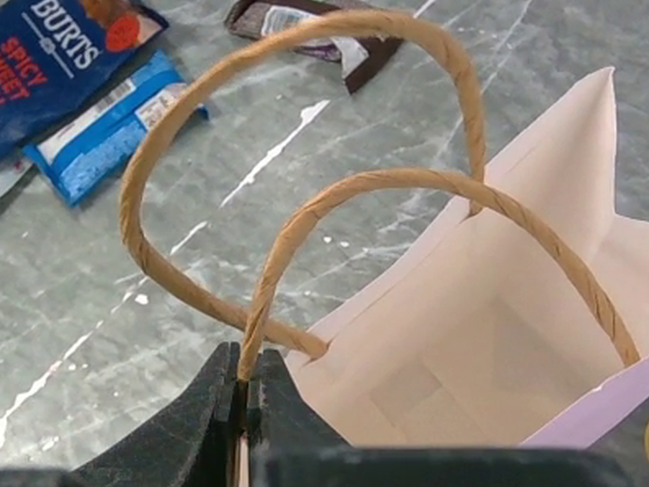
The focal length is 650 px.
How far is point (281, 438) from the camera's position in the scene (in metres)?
0.089

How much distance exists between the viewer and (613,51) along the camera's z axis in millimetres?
410

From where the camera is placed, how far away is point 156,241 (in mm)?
409

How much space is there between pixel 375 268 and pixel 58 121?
24.8cm

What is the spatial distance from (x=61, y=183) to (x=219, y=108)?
11.8cm

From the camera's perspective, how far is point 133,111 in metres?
0.424

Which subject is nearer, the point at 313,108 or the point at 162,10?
the point at 313,108

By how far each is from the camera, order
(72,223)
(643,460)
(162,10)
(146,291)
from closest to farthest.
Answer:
1. (643,460)
2. (146,291)
3. (72,223)
4. (162,10)

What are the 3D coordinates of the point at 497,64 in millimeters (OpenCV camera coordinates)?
(108, -112, 419)

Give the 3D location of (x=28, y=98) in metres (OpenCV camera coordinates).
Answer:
(-0.211, -0.103, 0.448)

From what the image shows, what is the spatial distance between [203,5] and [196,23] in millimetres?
17

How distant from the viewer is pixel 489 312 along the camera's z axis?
35.0cm

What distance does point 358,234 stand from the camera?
0.389 meters

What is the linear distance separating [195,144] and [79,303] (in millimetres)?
130

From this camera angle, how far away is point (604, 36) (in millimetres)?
415

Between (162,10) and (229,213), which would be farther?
(162,10)

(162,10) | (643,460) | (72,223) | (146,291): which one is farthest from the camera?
(162,10)

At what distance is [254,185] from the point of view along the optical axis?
16.29 inches

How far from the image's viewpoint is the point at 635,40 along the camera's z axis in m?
0.411

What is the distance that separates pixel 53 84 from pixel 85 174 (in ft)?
0.278

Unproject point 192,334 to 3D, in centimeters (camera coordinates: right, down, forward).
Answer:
(-8.0, 5.5, 38.1)

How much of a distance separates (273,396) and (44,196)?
380 millimetres

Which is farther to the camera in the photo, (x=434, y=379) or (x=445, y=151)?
(x=445, y=151)
